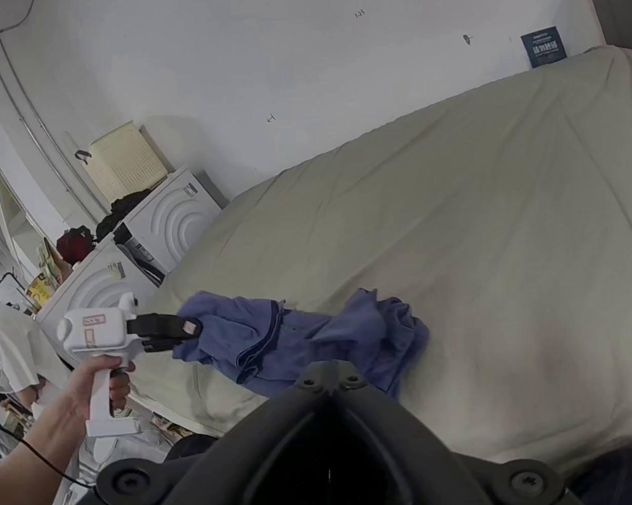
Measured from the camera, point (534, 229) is 0.320 metres away.
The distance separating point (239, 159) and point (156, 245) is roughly 0.676 metres.
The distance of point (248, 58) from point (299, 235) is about 1.027 metres.
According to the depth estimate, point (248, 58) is 1.160 metres from the camera.
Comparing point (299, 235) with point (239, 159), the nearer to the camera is point (299, 235).
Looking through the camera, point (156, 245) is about 1.327 metres away.
